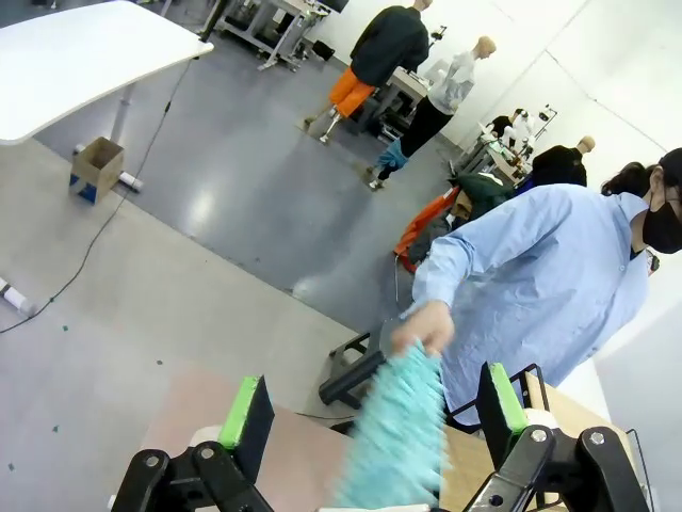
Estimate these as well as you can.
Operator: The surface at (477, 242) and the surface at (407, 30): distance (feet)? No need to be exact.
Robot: As the crow flies, the surface at (477, 242) to the surface at (407, 30) is 9 feet.
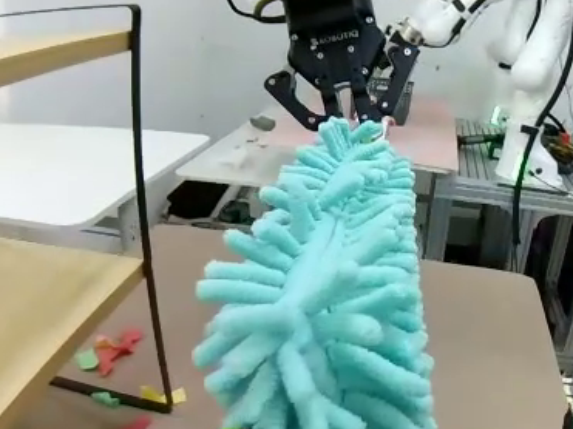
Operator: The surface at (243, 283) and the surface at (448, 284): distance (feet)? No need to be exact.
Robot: As the crow flies, the surface at (243, 283) to the surface at (448, 284) is 2 feet.
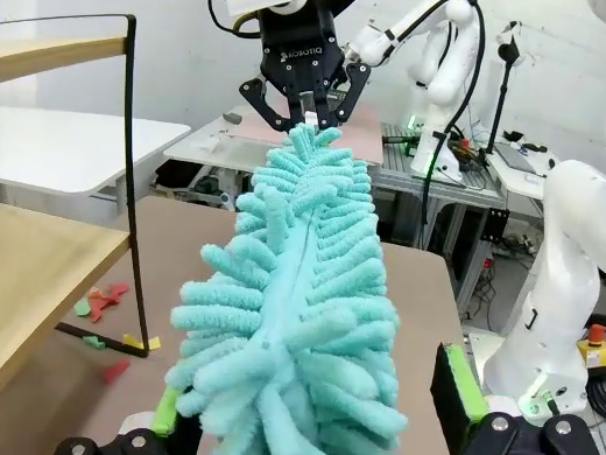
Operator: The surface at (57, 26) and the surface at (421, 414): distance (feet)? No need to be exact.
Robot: As the crow flies, the surface at (57, 26) to the surface at (421, 414) is 6 feet.
